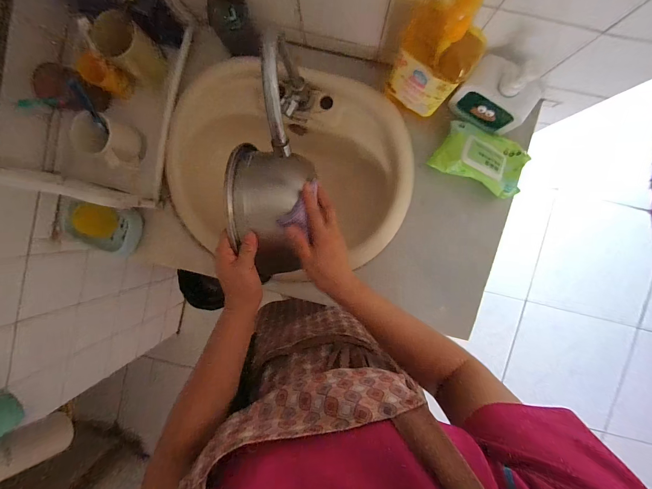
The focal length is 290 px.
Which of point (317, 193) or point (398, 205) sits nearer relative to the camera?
point (317, 193)

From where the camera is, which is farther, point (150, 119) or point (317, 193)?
point (150, 119)

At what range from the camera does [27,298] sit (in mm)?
635

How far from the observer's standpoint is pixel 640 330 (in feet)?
3.961

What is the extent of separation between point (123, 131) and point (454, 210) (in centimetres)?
70.5

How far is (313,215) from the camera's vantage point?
1.297 ft

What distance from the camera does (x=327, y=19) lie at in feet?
2.025

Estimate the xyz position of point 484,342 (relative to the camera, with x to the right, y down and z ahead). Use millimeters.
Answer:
(776, 476, 1413)

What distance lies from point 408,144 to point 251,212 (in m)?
0.351

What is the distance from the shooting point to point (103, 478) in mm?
714

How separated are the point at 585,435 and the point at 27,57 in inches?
37.30

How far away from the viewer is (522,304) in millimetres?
1226

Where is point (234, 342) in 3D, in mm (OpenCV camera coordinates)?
(-122, 131, 385)

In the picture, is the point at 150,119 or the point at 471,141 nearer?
the point at 471,141

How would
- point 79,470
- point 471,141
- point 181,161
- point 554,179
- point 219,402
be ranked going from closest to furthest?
point 219,402
point 471,141
point 181,161
point 79,470
point 554,179

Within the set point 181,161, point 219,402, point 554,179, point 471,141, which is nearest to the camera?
point 219,402

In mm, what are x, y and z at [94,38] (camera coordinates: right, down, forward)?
(-403, -359, 505)

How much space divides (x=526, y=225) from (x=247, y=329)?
1.409 m

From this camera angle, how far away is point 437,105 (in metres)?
0.516

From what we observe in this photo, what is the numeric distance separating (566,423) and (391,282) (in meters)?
0.371

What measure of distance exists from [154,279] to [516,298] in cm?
146.1

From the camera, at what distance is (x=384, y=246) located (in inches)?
24.64

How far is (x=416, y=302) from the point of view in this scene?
0.612m
